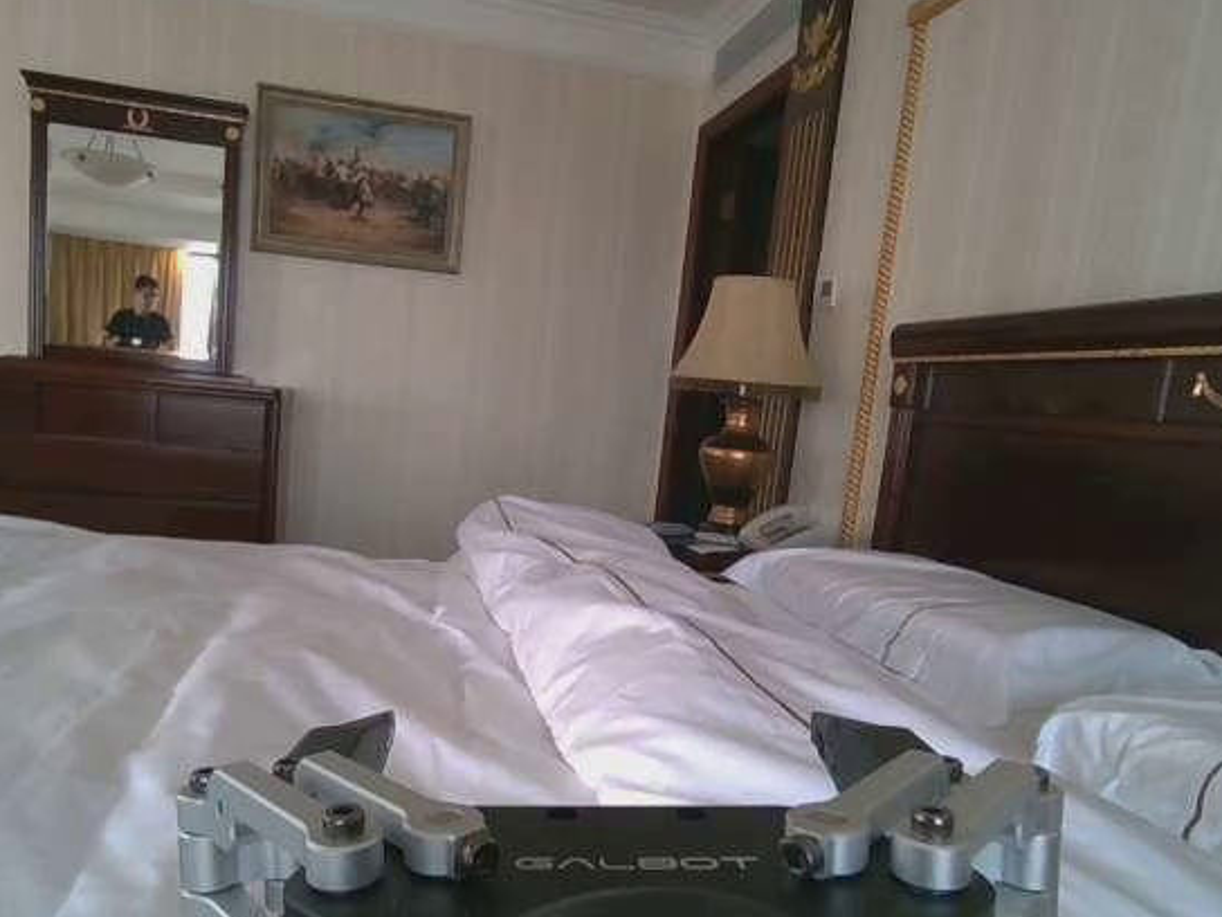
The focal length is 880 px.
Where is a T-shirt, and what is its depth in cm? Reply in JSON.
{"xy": [140, 331], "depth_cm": 328.1}
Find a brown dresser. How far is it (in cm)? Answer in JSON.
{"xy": [111, 448], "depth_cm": 290.6}
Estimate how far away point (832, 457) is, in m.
2.438
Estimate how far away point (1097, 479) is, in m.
1.514
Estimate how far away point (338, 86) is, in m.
3.315
